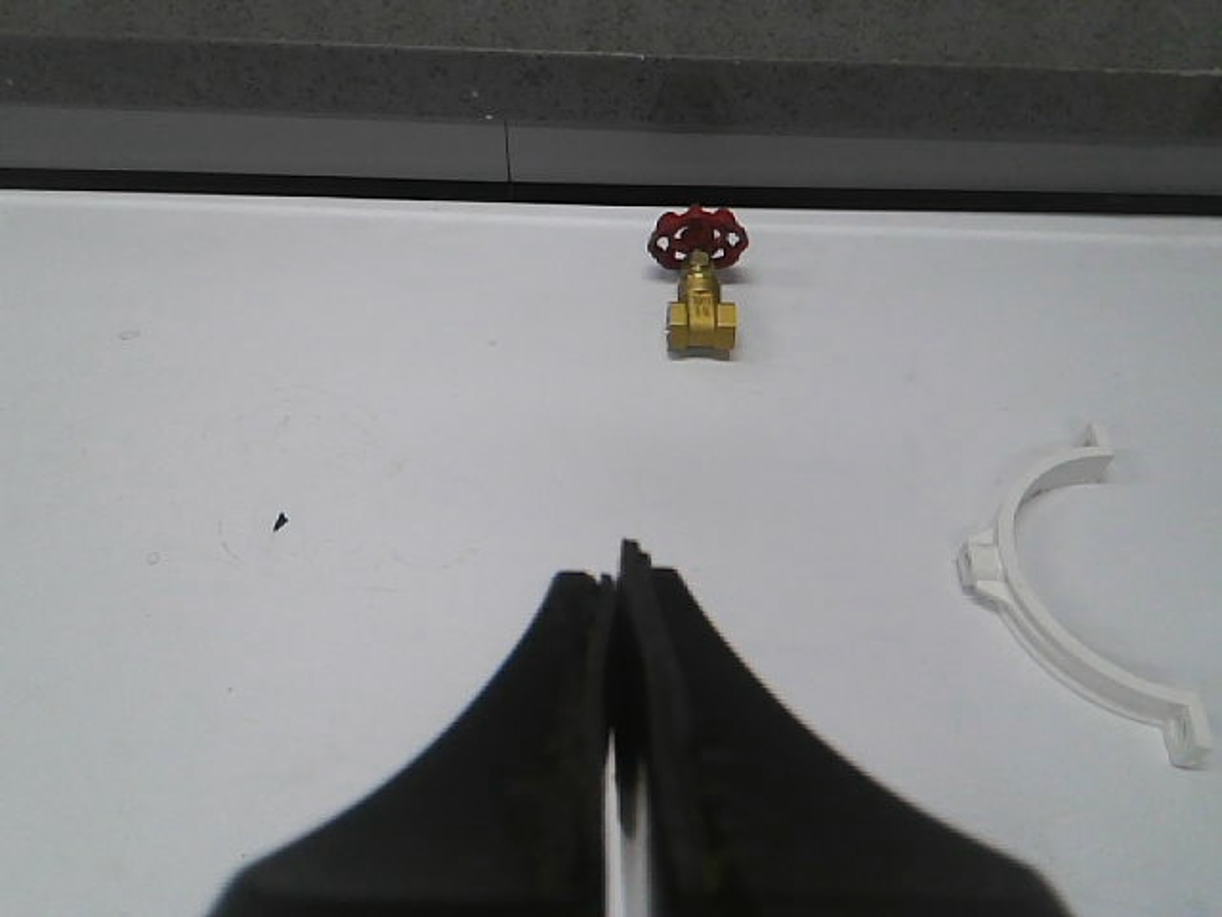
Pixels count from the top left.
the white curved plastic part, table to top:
1.9 cm.
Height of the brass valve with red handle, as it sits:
3.7 cm.
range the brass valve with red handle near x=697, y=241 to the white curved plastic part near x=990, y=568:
21.8 cm.
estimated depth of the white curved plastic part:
38.1 cm.
